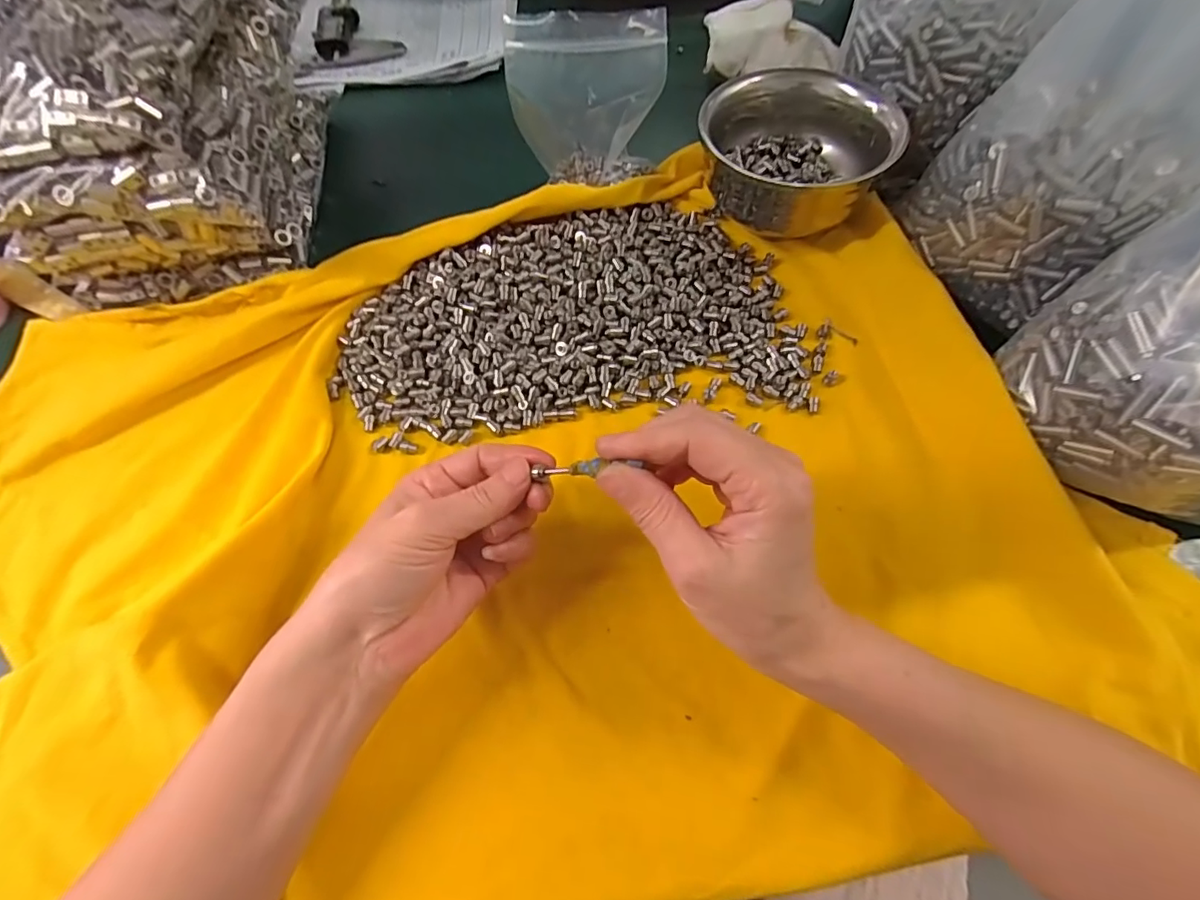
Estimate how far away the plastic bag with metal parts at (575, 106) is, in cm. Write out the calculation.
Edge pixels: (587, 12), (587, 183)
Physical span ~ 11.1 cm
Apparent span = 183 - 12 = 171 px
Focal length ~ 540 px
Distance from the camera = focal length * physical span / apparent span = 540 * 11.1 / 171 = 35.1 cm
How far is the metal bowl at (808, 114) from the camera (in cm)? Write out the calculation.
Edge pixels: (699, 136), (909, 136)
Physical span ~ 14.2 cm
Apparent span = 909 - 699 = 210 px
Distance from the camera = focal length * physical span / apparent span = 540 * 14.2 / 210 = 36.5 cm
